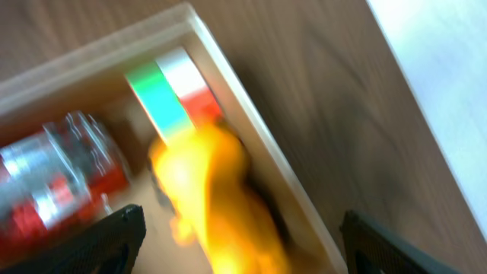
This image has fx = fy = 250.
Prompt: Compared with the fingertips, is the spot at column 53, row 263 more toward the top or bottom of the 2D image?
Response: Bottom

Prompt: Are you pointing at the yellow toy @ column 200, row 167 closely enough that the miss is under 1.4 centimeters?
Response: No

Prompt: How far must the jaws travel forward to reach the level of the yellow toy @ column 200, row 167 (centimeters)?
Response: 6.9 centimeters

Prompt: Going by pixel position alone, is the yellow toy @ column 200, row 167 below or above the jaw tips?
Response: Above

